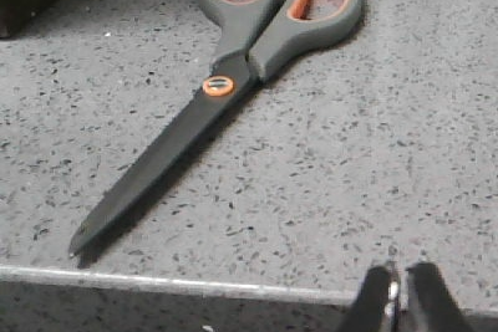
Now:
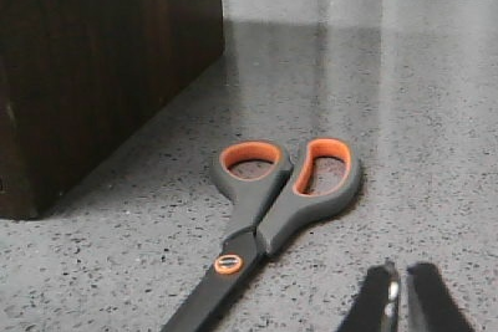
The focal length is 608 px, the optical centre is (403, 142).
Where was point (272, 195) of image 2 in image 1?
[264, 20]
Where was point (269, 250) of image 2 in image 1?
[263, 75]
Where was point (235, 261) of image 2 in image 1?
[226, 83]
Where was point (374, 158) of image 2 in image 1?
out of view
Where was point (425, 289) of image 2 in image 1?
on the gripper
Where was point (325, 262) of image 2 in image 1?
[324, 91]
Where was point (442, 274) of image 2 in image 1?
[450, 104]
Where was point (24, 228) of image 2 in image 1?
out of view
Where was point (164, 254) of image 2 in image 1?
[149, 77]
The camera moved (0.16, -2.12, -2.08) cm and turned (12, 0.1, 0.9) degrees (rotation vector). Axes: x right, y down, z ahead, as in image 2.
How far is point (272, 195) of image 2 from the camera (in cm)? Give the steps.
Same point in image 1: (264, 20)
Lens distortion: small
Without the rotation = (264, 20) rotated by (-12, -0.1, -0.9) degrees = (265, 151)
Disparity in y = 151 - 195 = -44 px
Pixels from centre = 151 - 142 = 9 px
Depth = (focal length * move down - pixels from centre * move ahead) / disparity = (608 * (-2.12) - 9 * (-2.08)) / (-44) = (-1288.96 - (-18.72)) / (-44) = -1270.24 / (-44) = 28.9 cm
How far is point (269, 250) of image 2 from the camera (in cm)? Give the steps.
Same point in image 1: (263, 75)
Lens distortion: small
Without the rotation = (263, 75) rotated by (-12, -0.1, -0.9) degrees = (262, 205)
Disparity in y = 205 - 250 = -45 px
Pixels from centre = 205 - 142 = 63 px
Depth = (focal length * move down - pixels from centre * move ahead) / disparity = (608 * (-2.12) - 63 * (-2.08)) / (-45) = (-1288.96 - (-131.04)) / (-45) = -1157.92 / (-45) = 25.7 cm
